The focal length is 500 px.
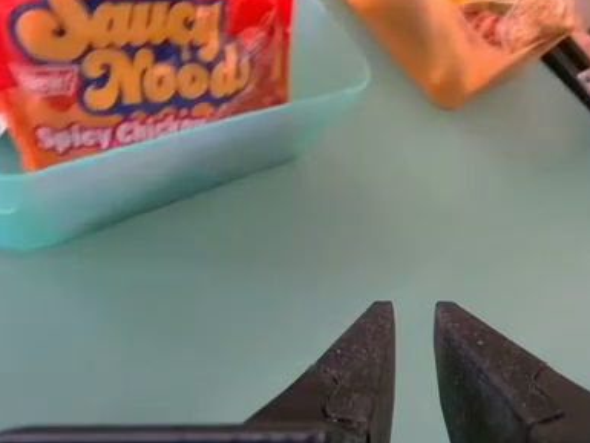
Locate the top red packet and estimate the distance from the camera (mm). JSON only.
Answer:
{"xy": [129, 48], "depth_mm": 199}

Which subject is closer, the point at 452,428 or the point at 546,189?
the point at 452,428

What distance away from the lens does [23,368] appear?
7.96 inches

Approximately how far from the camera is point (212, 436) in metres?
0.036

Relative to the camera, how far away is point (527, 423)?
0.055 meters

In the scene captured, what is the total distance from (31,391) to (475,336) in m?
0.180

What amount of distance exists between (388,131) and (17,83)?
229 mm

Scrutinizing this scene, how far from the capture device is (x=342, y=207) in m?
0.300

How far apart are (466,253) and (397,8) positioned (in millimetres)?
196

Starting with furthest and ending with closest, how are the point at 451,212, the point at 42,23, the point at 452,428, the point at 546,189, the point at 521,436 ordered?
the point at 546,189 > the point at 451,212 > the point at 42,23 > the point at 452,428 > the point at 521,436

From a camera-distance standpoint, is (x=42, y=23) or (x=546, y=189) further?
(x=546, y=189)

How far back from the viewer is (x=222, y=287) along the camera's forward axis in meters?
0.247

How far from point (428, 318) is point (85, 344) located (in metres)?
0.176

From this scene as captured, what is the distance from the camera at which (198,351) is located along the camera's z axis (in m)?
0.227

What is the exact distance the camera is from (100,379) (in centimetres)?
20.9

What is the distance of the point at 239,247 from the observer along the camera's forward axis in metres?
0.261

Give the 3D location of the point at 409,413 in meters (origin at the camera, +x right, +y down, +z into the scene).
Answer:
(0.059, 0.099, 0.248)

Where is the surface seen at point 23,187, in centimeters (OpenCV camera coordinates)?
(-8.8, -1.1, 17.9)
